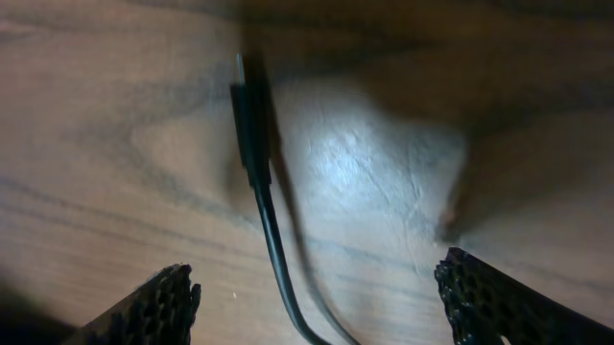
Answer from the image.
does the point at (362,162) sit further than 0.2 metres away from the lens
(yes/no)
no
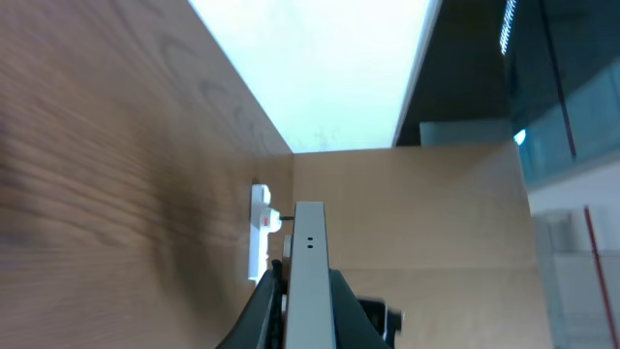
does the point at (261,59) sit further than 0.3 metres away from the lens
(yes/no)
yes
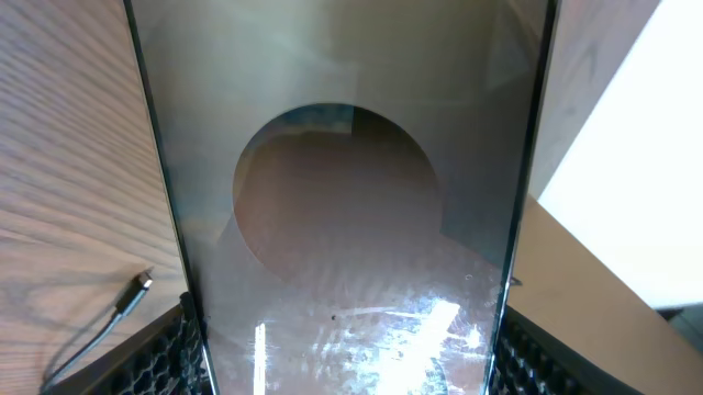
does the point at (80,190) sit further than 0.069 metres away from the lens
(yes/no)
yes
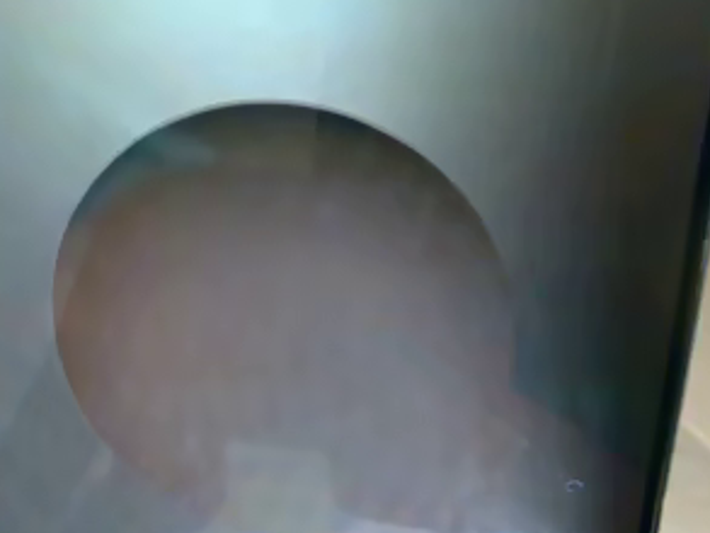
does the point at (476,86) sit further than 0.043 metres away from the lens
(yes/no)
yes
